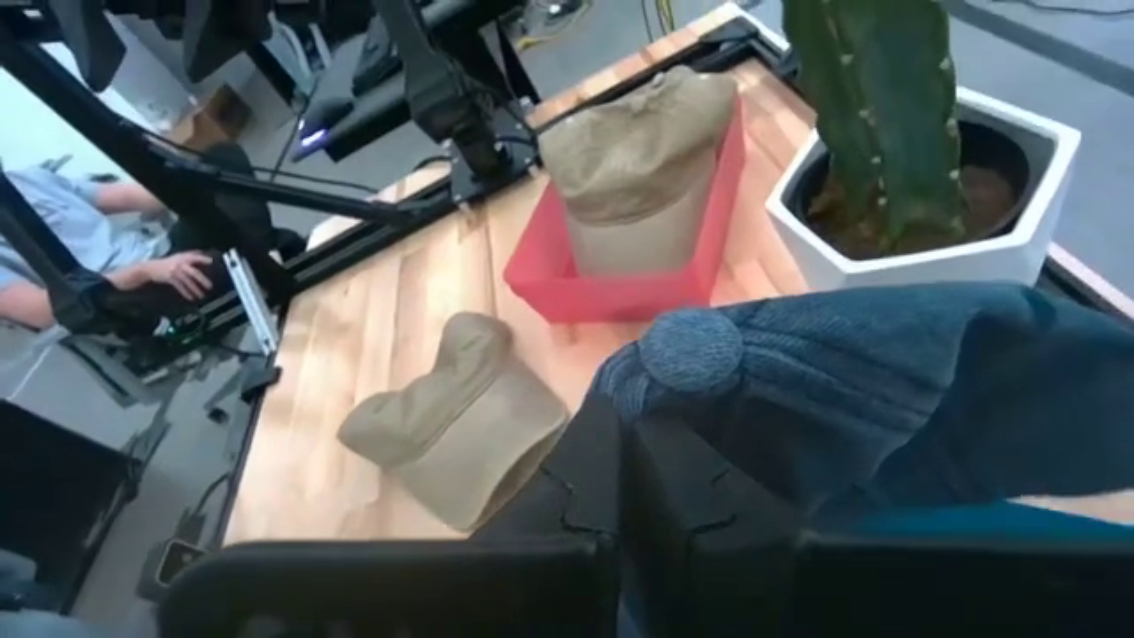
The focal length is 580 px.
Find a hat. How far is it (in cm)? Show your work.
Pixel: (458, 433)
Endpoints: (400, 483), (525, 365)
Size in pixels = √((525 - 400)² + (483 - 365)²) = 172 px
True size ≈ 14.7 cm
Depth = focal length · true size / size in pixels = 580 · 14.7 / 172 = 49.6 cm
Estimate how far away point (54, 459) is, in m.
2.185
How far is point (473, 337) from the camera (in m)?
0.533
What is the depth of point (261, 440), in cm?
66.5
